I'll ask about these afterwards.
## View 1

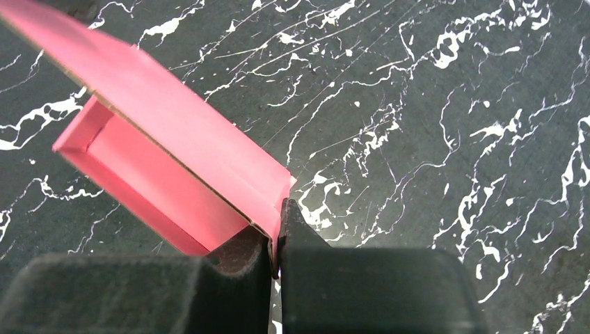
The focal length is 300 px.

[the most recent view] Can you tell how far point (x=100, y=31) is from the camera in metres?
0.233 m
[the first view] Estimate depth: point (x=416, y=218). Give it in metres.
0.239 m
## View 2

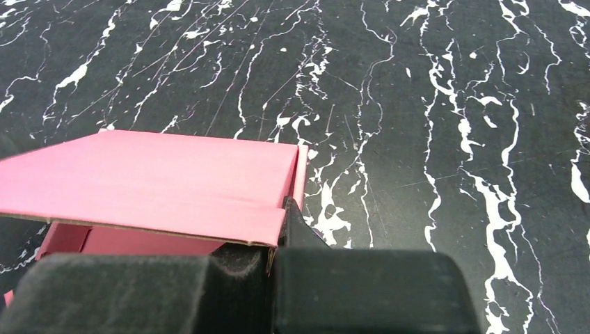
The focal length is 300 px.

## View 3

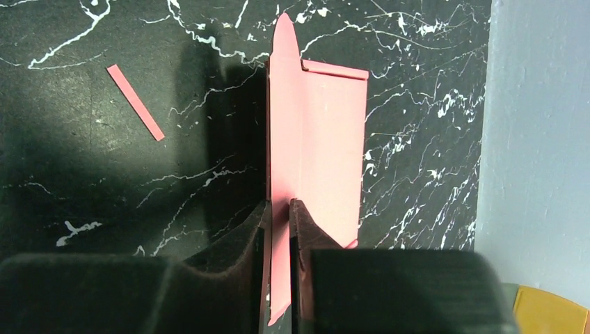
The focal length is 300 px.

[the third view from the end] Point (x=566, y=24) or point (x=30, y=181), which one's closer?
Point (x=30, y=181)
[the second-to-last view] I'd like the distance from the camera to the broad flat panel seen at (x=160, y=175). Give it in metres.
0.121 m
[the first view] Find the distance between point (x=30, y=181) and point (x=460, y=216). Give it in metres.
0.319 m
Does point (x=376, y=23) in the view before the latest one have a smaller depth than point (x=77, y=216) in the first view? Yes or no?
No
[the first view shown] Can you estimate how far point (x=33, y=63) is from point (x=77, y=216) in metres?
0.120 m
